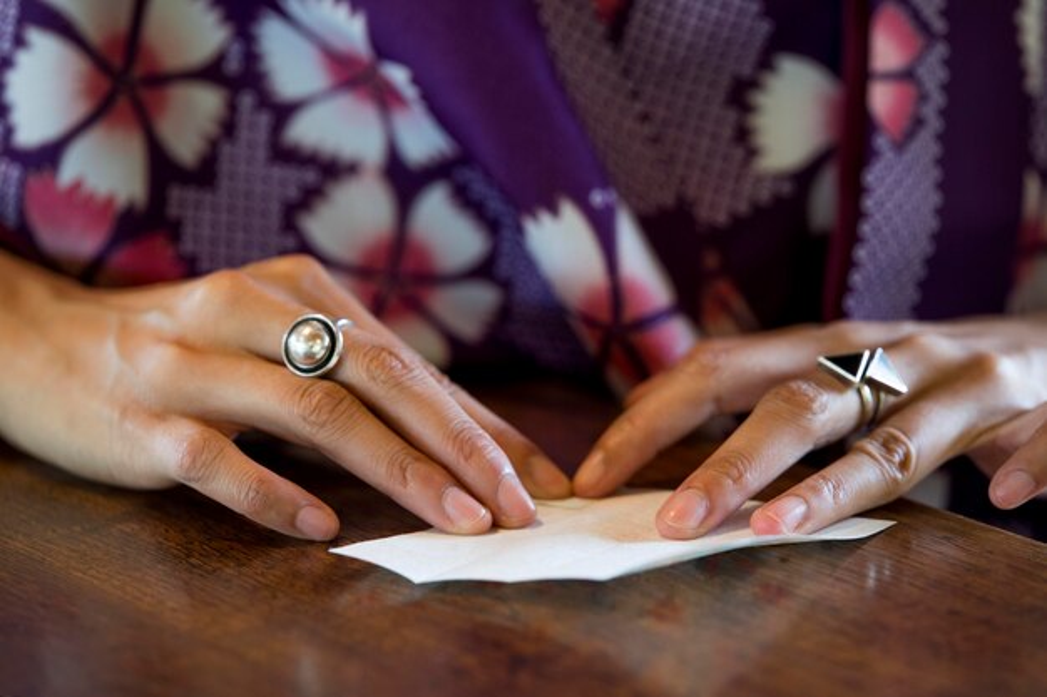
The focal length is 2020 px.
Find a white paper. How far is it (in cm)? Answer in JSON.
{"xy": [577, 545], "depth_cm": 47.4}
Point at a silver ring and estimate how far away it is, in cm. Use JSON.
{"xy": [867, 378], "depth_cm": 53.1}
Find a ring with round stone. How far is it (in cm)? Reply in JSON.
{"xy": [313, 345], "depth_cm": 51.1}
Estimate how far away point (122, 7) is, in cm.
58.8
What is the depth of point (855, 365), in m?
0.534
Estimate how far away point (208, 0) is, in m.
0.595
